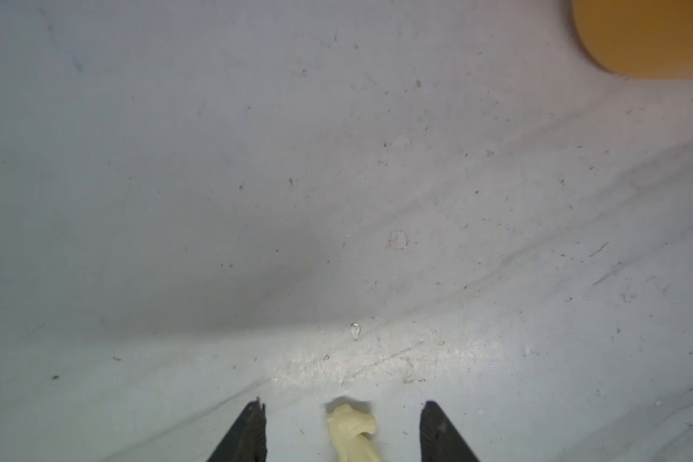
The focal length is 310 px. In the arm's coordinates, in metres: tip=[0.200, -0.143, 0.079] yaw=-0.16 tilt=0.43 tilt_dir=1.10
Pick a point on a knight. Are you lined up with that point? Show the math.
Knight: pixel (357, 456)
Going straight down, the gripper lands at: (314, 334)
Error right in the image ≈ 0.020 m
Error up in the image ≈ -0.055 m
Image right, in the arm's axes = (cos(yaw), sin(yaw)) = (cos(-0.16), sin(-0.16)) = (0.987, -0.159)
Image up, in the arm's axes = (-sin(yaw), cos(yaw)) = (0.159, 0.987)
Move = error right × image right + error up × image up = 0.020 × (0.987, -0.159) + (-0.055) × (0.159, 0.987) = (0.011, -0.057) m
Goal = tip + move = (0.200, -0.143) + (0.011, -0.057) = (0.211, -0.200) m
Distance to move = √(0.011² + (-0.057)²) = 0.058 m
Lined up (within 0.02 m)? 0.058 ≥ 0.02, so no
